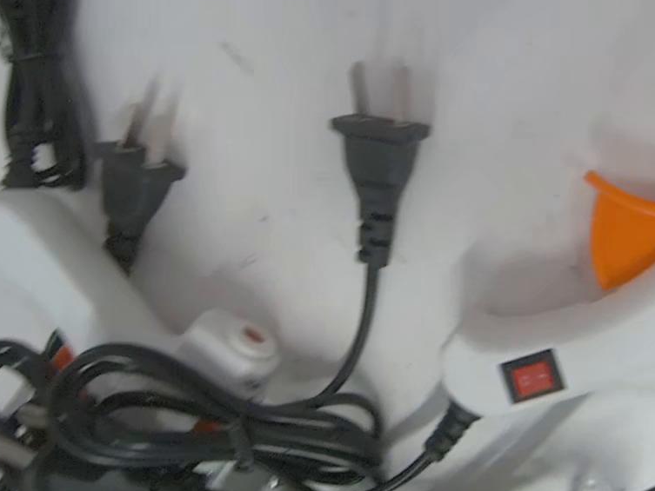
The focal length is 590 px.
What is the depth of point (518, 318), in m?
0.163
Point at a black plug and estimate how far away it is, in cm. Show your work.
Position in the image: (135, 165)
Endpoints: (101, 192), (171, 185)
Apparent span = √((171 - 101)² + (192 - 185)²) = 70 px
True span ≈ 2.3 cm
Distance from the camera = focal length × true span / apparent span = 590 × 2.3 / 70 = 19.4 cm
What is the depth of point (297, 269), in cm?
19.4
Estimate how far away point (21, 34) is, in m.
0.204
